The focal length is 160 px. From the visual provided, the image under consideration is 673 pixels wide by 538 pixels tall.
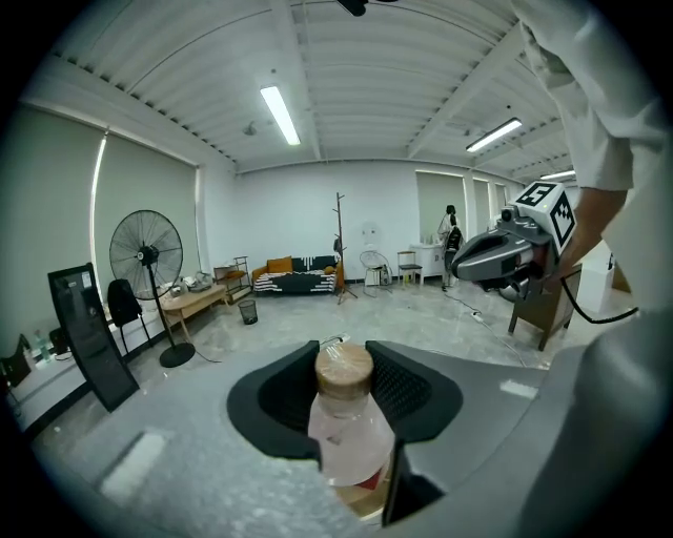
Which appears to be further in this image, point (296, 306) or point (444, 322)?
point (296, 306)

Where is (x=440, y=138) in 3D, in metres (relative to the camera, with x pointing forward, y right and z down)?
(2.270, 1.975, -2.510)

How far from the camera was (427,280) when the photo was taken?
3.328 metres

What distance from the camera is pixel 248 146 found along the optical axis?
234.3 cm

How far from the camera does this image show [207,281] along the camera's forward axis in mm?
2208

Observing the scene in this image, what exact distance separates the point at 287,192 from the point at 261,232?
1.038m

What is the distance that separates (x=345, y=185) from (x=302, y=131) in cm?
134.8

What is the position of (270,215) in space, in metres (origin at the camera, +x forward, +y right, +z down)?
(3.191, -1.468, -1.094)

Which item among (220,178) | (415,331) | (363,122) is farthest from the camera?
(220,178)

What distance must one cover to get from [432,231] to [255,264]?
13.719ft

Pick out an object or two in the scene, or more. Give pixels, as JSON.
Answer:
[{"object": "small cork-topped container", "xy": [344, 422]}]

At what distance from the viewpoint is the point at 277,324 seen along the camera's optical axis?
1886 mm

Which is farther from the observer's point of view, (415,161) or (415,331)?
(415,161)

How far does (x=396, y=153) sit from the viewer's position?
2.912 meters

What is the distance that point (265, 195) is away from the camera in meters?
3.119

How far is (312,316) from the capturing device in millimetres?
2071

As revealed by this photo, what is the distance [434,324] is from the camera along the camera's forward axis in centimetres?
161.3

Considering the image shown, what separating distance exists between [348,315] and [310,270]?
161.2 cm
